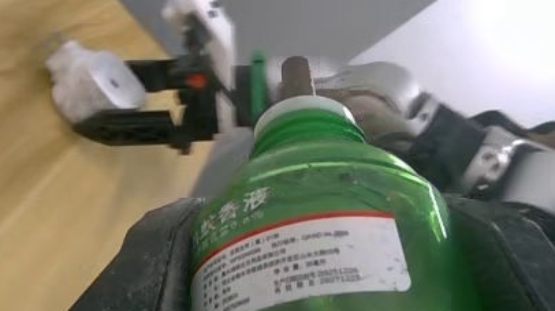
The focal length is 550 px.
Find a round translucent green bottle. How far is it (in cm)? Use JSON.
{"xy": [335, 308], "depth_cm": 6.2}
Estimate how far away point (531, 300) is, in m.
0.06
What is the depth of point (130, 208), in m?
0.40
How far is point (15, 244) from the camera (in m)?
0.30
